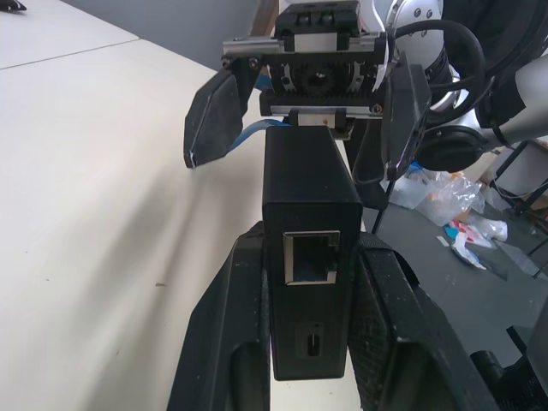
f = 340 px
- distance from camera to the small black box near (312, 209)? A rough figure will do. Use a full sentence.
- The small black box near (312, 209) lies at roughly 3 inches from the camera.
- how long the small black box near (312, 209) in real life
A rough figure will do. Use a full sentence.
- The longest visible dimension of the small black box near (312, 209) is 3 inches.
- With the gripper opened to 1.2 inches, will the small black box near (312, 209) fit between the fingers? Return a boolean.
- true
